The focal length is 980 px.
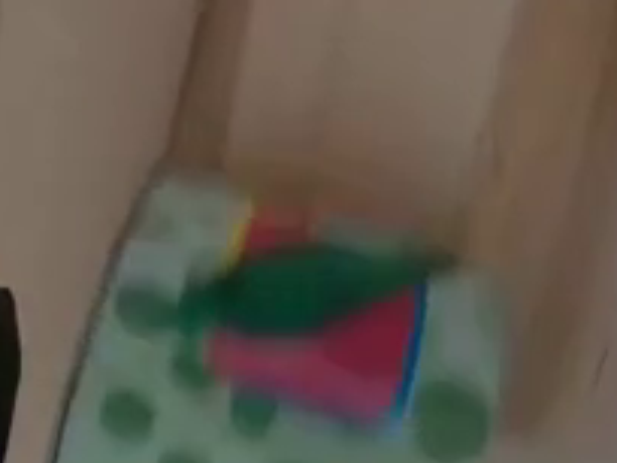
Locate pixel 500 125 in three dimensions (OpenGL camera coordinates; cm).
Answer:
(3.3, 1.8, -16.8)

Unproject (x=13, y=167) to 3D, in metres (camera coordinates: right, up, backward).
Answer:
(-0.055, 0.012, -0.182)

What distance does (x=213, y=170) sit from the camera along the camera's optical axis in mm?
177

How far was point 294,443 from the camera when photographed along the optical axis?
0.12 m

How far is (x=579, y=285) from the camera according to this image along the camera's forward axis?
17.8cm

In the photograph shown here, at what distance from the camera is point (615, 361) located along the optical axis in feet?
0.60

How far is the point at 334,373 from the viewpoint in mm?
124

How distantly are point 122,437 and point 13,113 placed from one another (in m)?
0.08

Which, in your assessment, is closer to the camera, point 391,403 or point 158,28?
point 391,403

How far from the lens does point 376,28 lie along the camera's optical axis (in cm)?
16.4

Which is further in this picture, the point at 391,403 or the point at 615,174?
the point at 615,174

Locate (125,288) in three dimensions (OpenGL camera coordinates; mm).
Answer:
(-24, -7, -126)

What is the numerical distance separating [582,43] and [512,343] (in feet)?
0.19

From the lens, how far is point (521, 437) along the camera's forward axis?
19.2cm

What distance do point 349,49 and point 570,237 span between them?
0.168 feet

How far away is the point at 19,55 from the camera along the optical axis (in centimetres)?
17.3

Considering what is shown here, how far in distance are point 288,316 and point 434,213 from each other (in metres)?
0.06

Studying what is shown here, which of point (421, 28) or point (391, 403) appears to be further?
point (421, 28)

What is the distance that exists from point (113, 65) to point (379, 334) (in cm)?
7.6

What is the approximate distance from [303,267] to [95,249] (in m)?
0.07

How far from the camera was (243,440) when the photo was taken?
0.12m
